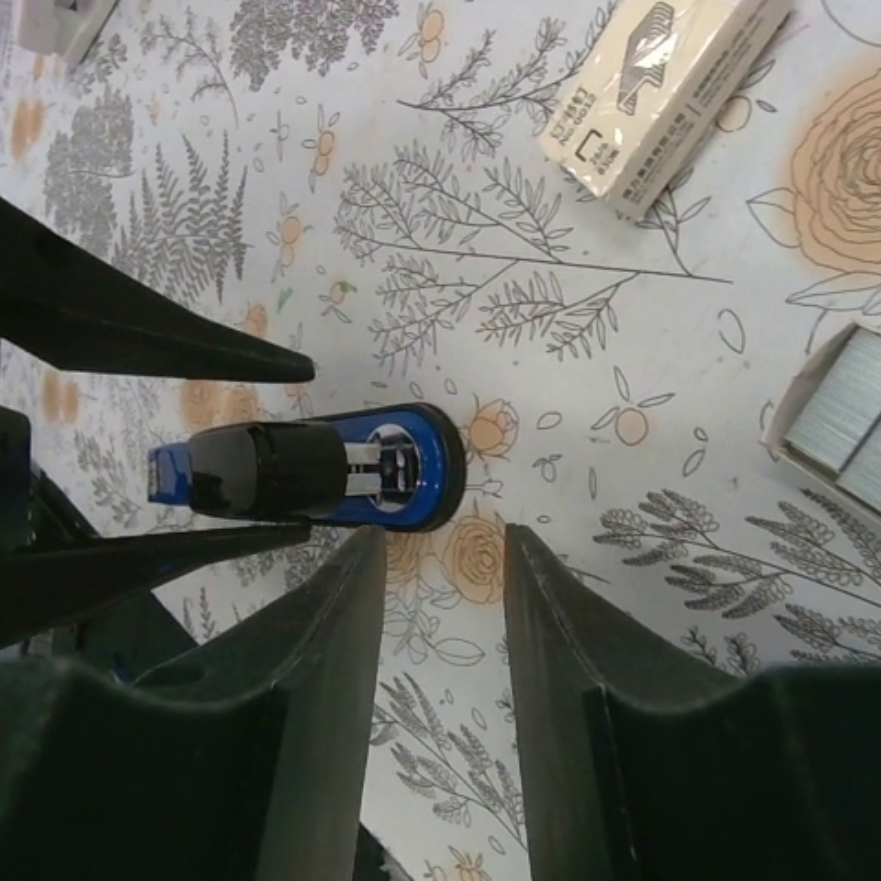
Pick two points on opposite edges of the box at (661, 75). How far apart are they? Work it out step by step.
Physical span ≈ 3.2 cm
Opposite edges: (602, 36), (716, 112)
Span in the image = √((716 - 602)² + (112 - 36)²) = 137 px
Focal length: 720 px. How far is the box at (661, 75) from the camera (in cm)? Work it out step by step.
Distance from the camera = focal length × physical span / span in the image = 720 × 3.2 / 137 = 16.8 cm
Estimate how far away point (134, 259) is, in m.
0.39
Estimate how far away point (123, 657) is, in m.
0.40
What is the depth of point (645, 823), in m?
0.05
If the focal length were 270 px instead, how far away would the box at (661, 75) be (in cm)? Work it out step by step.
Distance from the camera = focal length × physical span / span in the image = 270 × 3.2 / 137 = 6.3 cm
